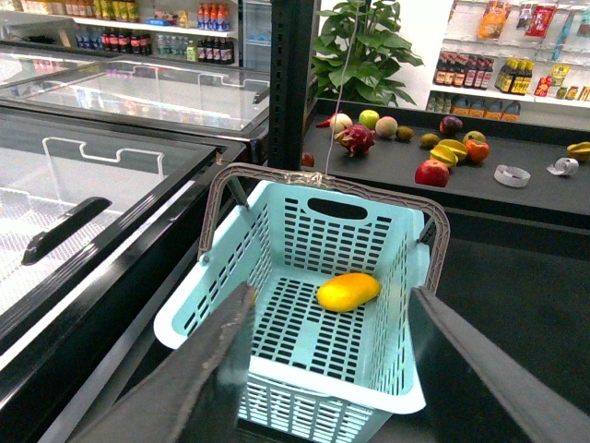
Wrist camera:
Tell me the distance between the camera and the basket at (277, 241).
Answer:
28.3 in
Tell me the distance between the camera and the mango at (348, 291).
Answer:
25.5 in
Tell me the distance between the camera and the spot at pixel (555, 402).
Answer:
2.4 in
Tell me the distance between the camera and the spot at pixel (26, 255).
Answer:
20.4 in
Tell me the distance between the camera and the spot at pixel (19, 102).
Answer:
42.0 in
